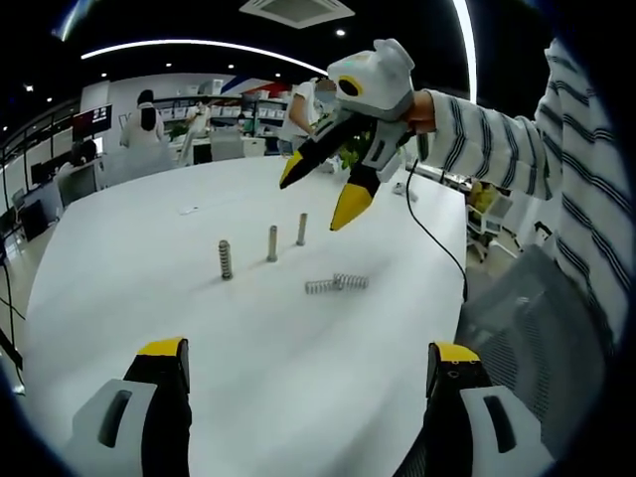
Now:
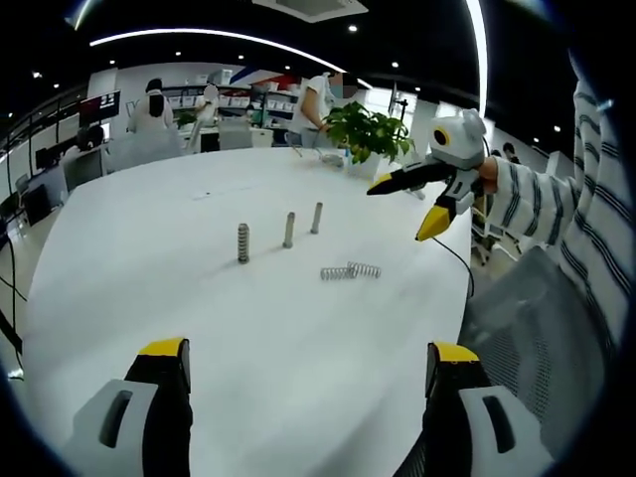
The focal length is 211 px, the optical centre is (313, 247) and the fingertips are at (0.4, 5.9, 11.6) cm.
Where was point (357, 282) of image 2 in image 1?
[344, 294]
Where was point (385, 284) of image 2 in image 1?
[373, 294]
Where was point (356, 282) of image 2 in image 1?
[343, 294]
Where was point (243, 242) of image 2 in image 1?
[225, 259]
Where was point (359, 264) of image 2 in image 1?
[345, 276]
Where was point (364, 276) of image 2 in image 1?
[350, 288]
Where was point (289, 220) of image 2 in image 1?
[272, 233]
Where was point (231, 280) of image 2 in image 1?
[214, 297]
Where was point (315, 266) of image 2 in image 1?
[300, 280]
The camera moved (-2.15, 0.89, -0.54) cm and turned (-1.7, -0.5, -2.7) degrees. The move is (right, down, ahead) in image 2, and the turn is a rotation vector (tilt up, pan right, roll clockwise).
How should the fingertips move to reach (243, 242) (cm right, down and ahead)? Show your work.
Match in image 1: (225, 259)
Lens distortion: too large to triangulate
Depth ≈ 26.9 cm
Right of the camera ≈ -9.2 cm
Down from the camera ≈ -0.6 cm
From the fingertips = (right, down, depth) - fingertips = (-9.2, -0.6, 26.9) - (0.4, 5.9, 11.6) = (-9.6, -6.5, 15.3) cm
Between the fingers? no
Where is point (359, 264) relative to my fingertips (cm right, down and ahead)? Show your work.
Match in image 1: (345, 276)
Lens distortion: small
Without the rotation = (345, 276) rotated by (1.7, 0.5, 2.7) degrees = (346, 271)
Parallax in x = 346 - 359 = -13 px
Pixels from centre = 346 - 313 = 33 px
Depth = (focal length · move right - pixels from centre · move ahead) / parallax = (211 · (-2.15) - 33 · (-0.54)) / (-13) = (-453.65 - (-17.82)) / (-13) = -435.83 / (-13) = 33.5 cm
Right of the camera = (x - centre x) · depth / focal length = (359 - 313) · 33.5 / 211 = 7.3 cm
Down from the camera = (y - centre y) · depth / focal length = (264 - 247) · 33.5 / 211 = 2.7 cm
From the fingertips = (right, down, depth) - fingertips = (7.3, 2.7, 33.5) - (0.4, 5.9, 11.6) = (6.9, -3.2, 21.9) cm
Between the fingers? no
